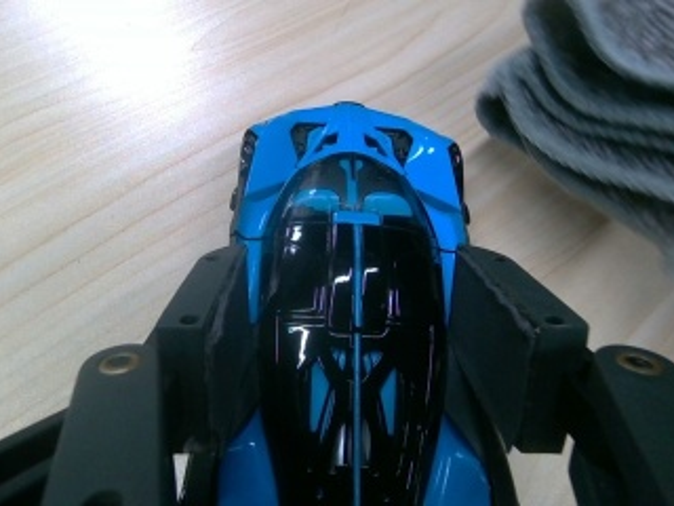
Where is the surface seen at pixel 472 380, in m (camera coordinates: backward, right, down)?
(-0.086, 0.025, 0.024)

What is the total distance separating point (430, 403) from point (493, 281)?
0.081 ft

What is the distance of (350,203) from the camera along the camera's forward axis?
0.340 feet

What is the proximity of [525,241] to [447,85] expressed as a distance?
7.7cm

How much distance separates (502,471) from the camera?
0.08m

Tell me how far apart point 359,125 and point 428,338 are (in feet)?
0.24

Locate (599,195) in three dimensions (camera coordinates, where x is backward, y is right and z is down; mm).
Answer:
(-141, 78, -17)

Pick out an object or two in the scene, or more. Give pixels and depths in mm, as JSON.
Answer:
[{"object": "black canopy", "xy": [350, 285], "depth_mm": 88}]

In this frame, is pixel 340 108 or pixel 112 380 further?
pixel 340 108

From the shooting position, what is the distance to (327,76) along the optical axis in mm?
188

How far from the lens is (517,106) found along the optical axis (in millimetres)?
148

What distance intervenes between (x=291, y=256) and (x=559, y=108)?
0.10 m

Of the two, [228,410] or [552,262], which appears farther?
[552,262]

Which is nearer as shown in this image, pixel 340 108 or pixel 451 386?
pixel 451 386

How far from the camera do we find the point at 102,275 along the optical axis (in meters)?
0.13

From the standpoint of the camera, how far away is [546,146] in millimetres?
143

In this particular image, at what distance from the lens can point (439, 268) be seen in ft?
0.33

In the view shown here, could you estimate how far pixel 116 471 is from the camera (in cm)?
4.7
